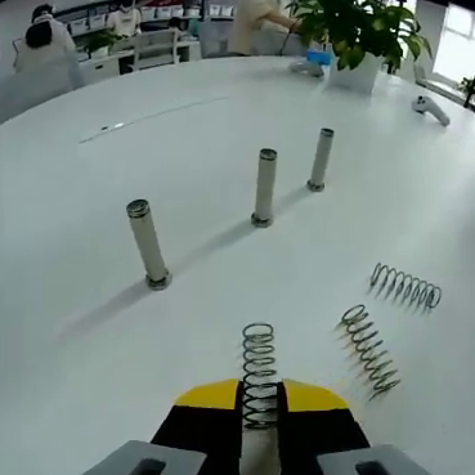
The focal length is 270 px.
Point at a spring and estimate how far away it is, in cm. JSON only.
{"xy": [260, 372], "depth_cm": 12.9}
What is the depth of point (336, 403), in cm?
8.7
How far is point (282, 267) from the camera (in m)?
0.178
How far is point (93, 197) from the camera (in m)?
0.216
